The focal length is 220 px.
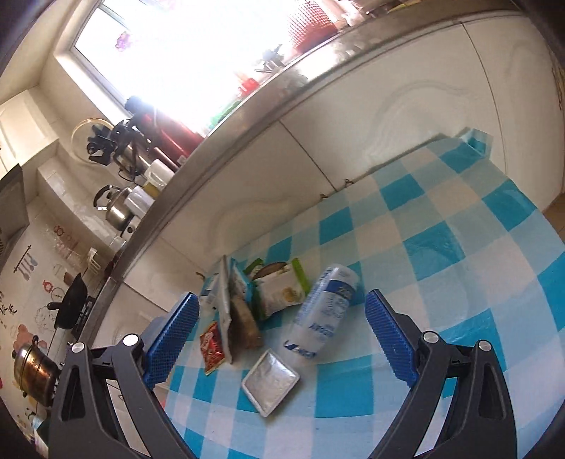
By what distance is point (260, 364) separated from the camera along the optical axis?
0.215m

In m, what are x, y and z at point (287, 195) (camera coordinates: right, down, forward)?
(0.006, -0.070, 0.393)

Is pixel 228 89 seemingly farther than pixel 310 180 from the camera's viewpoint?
Yes

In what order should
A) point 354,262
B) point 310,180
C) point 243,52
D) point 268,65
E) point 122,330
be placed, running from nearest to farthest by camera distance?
point 354,262 < point 310,180 < point 268,65 < point 122,330 < point 243,52

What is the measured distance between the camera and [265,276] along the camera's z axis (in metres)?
0.272

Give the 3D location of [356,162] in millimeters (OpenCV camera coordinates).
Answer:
(122, -120, 338)

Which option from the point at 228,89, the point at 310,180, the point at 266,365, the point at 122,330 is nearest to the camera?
the point at 266,365

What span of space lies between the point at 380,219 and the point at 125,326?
2.908 ft

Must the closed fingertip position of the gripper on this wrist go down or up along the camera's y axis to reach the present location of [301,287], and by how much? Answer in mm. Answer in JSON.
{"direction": "down", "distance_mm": 26}

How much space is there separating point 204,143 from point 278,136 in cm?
11.8

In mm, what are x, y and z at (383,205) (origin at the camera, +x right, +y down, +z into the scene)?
(134, -38, 271)

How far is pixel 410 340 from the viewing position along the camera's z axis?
0.066 m

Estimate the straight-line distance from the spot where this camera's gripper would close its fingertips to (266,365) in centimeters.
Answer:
13.7

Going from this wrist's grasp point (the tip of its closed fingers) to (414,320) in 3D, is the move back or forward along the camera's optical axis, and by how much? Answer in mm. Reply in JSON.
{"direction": "forward", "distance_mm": 22}

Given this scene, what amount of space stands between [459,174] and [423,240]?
0.366 feet

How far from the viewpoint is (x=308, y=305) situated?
0.634ft

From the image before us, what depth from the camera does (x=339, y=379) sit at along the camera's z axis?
0.517 feet

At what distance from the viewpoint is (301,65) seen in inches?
8.83

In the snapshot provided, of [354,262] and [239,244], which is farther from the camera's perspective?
[239,244]

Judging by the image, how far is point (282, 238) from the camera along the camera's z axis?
0.392 meters

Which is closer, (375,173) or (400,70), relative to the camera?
(400,70)

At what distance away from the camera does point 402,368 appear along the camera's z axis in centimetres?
6.2

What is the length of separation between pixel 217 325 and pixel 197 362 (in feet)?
0.276

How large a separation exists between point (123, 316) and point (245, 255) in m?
0.625

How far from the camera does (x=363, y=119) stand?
0.945 feet

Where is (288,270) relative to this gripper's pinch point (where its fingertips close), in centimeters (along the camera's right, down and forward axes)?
(0.5, 0.8, 13.2)

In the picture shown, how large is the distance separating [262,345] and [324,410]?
123mm
